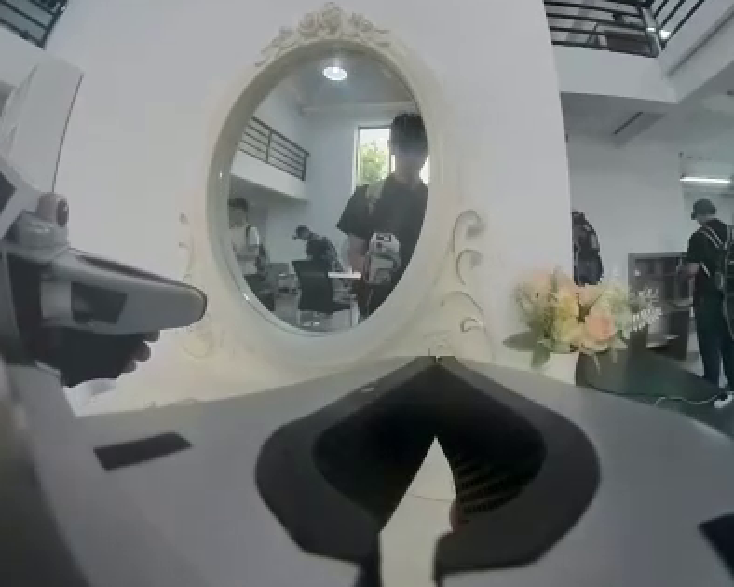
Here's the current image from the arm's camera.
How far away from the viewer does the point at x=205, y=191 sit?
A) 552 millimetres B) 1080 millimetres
A
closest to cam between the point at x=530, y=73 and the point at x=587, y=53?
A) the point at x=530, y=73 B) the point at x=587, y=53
A
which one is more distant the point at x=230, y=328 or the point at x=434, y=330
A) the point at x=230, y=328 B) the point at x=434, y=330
A
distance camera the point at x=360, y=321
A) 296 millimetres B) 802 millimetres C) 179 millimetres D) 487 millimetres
D
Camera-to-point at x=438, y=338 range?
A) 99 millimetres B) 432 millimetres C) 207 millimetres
B
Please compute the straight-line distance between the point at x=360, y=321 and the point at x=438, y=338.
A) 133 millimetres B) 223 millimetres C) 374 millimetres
A
